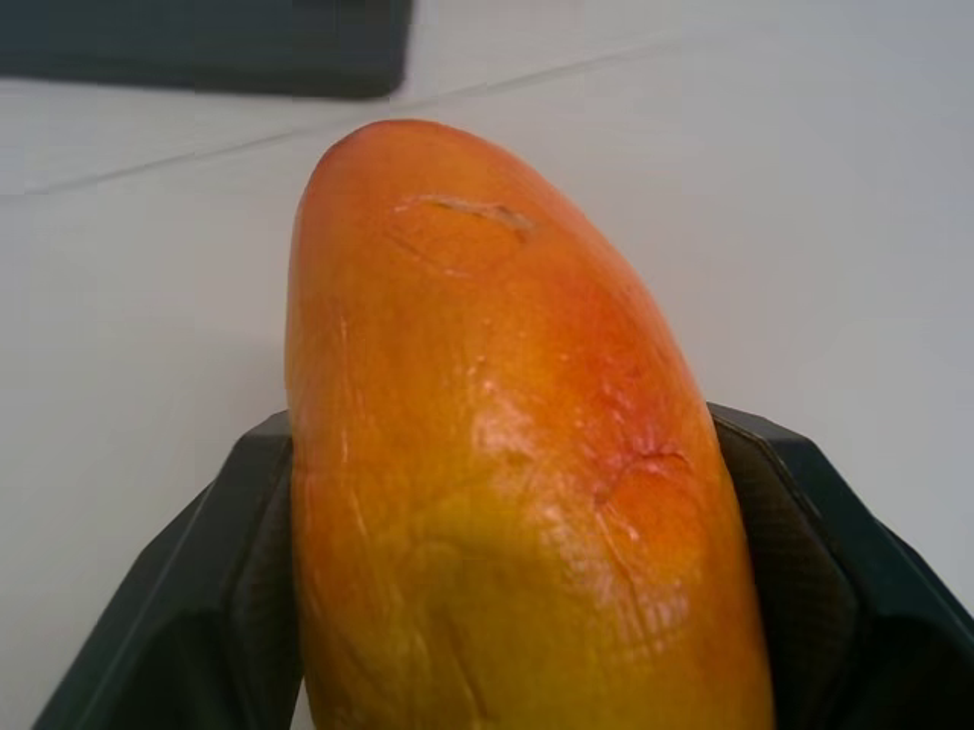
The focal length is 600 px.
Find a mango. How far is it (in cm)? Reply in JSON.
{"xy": [510, 457], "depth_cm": 5.6}
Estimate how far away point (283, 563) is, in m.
0.062
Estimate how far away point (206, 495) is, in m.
0.065
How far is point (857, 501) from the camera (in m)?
0.063
